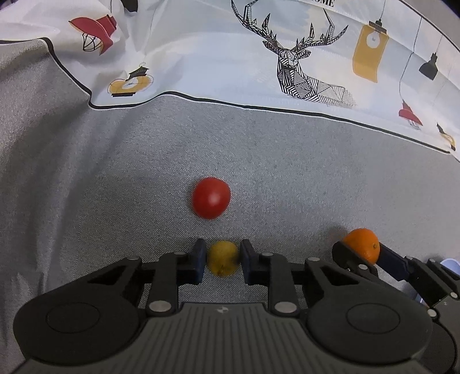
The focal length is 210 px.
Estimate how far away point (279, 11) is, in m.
0.234
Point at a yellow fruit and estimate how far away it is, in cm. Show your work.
Location: (222, 260)
Edge pixels: (222, 240), (222, 277)
Size in pixels = 277 - 240 = 37 px
Physical size: about 2.7 cm
Depth = focal length * physical size / size in pixels = 210 * 2.7 / 37 = 15.3 cm
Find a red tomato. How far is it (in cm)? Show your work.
Location: (211, 192)
Edge pixels: (201, 217), (219, 179)
Size in pixels = sqrt((219 - 201)^2 + (217 - 179)^2) = 42 px
Physical size: about 3.4 cm
Depth = focal length * physical size / size in pixels = 210 * 3.4 / 42 = 17.0 cm
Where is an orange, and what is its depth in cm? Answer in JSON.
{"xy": [361, 240], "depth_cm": 15.2}
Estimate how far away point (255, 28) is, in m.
0.262
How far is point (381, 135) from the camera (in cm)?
24.3
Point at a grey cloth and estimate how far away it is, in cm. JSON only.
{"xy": [96, 187], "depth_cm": 18.2}
